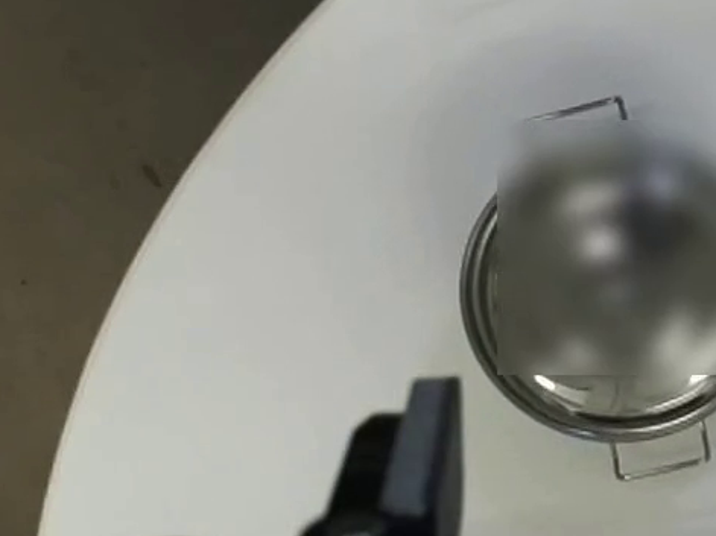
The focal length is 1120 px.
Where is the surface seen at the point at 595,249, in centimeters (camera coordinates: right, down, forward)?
(7.4, -0.6, 34.1)

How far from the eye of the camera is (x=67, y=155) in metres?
1.286

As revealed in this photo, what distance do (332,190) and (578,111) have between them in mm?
92

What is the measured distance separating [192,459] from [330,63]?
0.164 m

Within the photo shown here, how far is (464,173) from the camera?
0.389 metres

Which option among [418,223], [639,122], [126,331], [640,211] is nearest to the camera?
[640,211]

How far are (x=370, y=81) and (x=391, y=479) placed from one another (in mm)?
276

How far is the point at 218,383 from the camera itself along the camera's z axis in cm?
43.6

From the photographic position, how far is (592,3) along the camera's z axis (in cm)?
36.3

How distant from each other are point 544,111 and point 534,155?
0.015 meters

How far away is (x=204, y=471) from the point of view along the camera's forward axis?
448 mm

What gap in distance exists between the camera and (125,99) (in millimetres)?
1250

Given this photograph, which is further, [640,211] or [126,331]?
[126,331]

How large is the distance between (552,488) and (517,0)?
0.585 feet

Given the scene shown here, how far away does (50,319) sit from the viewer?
1.347 meters

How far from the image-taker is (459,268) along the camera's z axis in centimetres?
39.8

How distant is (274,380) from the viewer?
1.409 feet

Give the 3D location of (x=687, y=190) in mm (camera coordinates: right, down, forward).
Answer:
(102, -24, 336)

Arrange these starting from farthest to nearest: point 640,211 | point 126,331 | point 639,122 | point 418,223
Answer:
point 126,331 > point 418,223 > point 639,122 > point 640,211

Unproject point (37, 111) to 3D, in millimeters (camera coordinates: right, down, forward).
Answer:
(-336, -167, 1283)

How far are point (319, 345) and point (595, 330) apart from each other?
0.118m

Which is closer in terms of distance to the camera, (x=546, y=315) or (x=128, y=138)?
(x=546, y=315)
